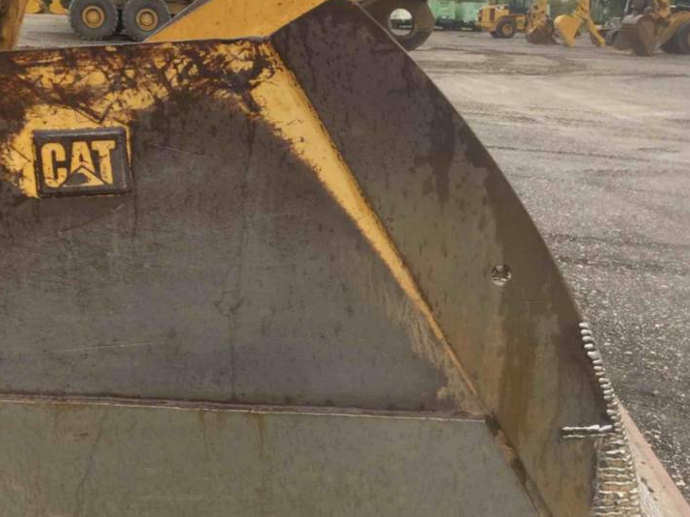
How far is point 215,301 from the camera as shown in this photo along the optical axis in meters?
1.60

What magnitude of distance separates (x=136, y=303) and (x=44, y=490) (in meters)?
0.35

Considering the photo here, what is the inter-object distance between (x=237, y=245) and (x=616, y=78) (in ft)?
61.6

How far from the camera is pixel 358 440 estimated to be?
160 centimetres

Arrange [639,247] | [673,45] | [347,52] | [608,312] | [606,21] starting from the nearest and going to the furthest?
[347,52] → [608,312] → [639,247] → [673,45] → [606,21]

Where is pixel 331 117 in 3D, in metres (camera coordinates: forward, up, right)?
(1.58, 0.22, -0.02)

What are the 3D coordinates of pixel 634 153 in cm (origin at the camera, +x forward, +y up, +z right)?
(937, 95, 263)

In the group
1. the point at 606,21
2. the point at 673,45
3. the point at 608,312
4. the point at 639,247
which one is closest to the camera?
the point at 608,312

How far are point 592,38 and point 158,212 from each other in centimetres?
3080

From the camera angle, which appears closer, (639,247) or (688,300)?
(688,300)

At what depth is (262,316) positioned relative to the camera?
5.26ft

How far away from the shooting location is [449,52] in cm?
2586

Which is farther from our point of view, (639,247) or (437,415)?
(639,247)

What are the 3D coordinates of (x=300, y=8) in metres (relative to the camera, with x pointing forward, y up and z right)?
(2.14, 0.52, -0.09)

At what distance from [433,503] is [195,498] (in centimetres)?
39

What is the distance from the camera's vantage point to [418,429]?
1586 millimetres

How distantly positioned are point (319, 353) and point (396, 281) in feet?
0.54

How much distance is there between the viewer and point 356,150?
5.21ft

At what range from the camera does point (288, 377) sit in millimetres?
1604

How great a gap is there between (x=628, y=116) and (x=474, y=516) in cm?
1176

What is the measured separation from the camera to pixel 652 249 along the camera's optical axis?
214 inches

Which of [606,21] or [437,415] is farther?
[606,21]

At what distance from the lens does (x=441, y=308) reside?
5.25 ft
